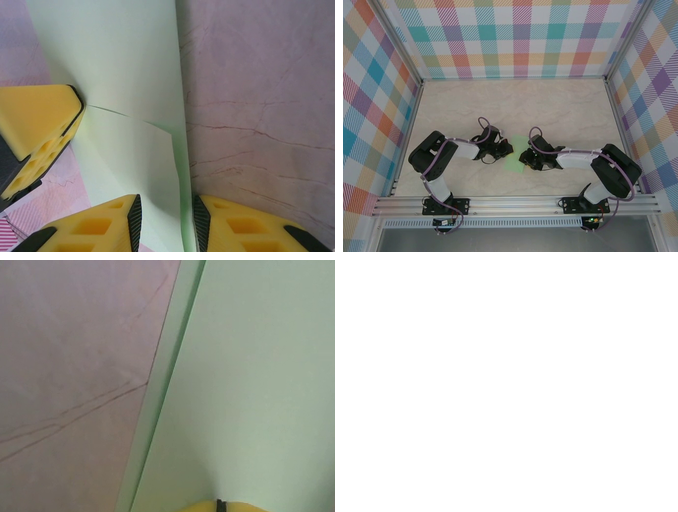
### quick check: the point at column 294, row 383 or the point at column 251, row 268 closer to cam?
The point at column 251, row 268 is closest.

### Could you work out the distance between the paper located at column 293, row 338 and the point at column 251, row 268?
Approximately 2.7 cm.

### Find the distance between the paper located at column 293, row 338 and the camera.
Its depth is about 9.9 cm.

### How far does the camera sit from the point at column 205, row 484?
I'd say 9.0 cm.

